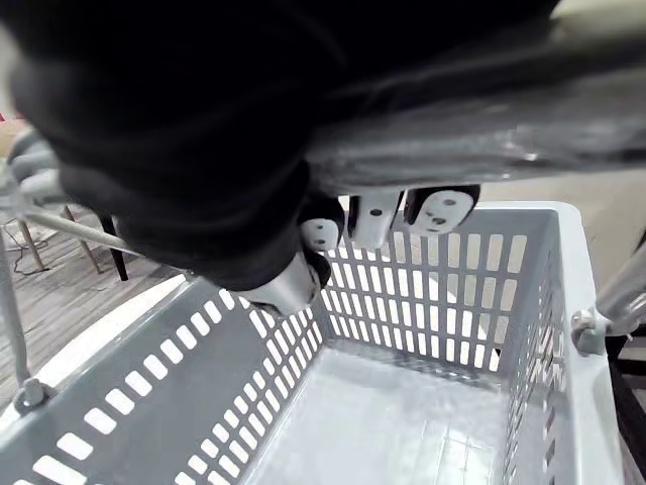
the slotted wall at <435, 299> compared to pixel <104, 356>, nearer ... Pixel <104, 356>.
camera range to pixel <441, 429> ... 11.2 inches.
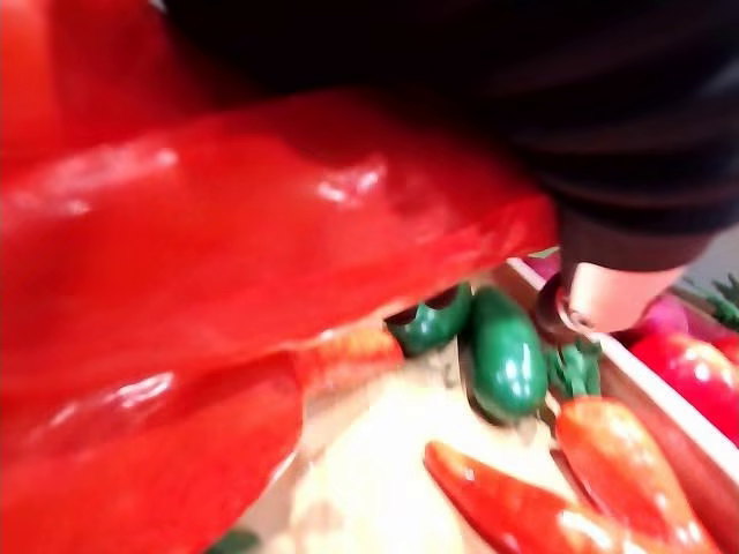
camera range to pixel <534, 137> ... 2.7 inches.
